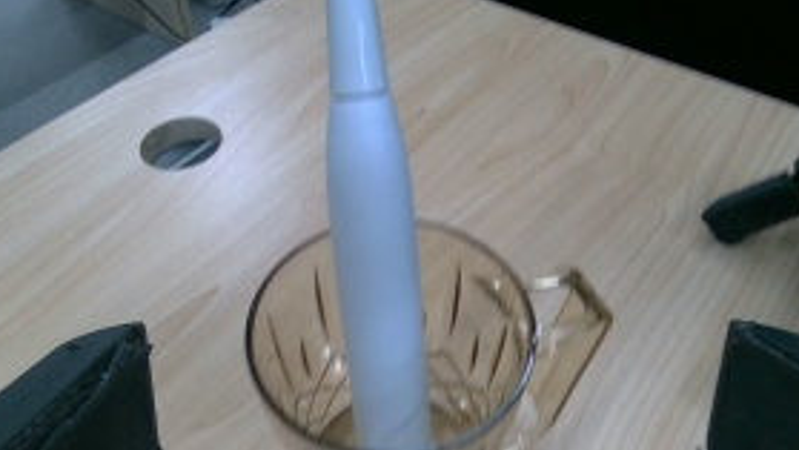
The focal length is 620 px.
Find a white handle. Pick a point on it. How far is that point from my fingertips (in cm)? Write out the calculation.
Where the fingertips would meet: at (417, 353), depth ≈ 11.4 cm
White handle: at (373, 256), depth ≈ 16.7 cm
Ahead = object depth - fingertip depth = 16.7 - 11.4 = 5.3 cm
Right of the fingertips ≈ -0.7 cm
Down from the fingertips ≈ -2.3 cm
Straight-line distance = √(ahead² + right² + down²) = √(5.3² + (-0.7)² + (-2.3)²) = 5.8 cm
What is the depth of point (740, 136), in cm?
35.7
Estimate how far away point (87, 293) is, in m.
0.306
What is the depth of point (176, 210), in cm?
33.8
